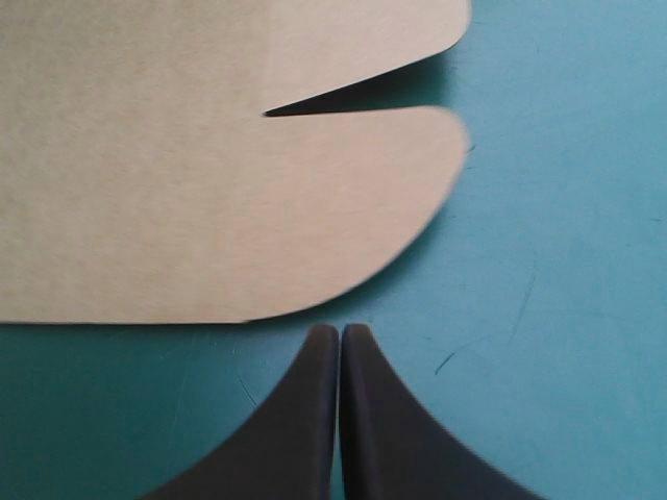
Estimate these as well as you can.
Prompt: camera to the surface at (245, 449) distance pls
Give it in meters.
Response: Around 0.070 meters.

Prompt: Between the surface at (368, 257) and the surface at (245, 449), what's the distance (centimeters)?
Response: Approximately 14.8 centimeters.

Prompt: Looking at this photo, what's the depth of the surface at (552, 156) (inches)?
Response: About 8.9 inches from the camera.

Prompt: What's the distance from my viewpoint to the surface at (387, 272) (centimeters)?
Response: Approximately 21.4 centimeters.

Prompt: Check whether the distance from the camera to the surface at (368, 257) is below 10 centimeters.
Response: No.

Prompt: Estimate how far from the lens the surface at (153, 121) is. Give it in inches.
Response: 10.5 inches, roughly.

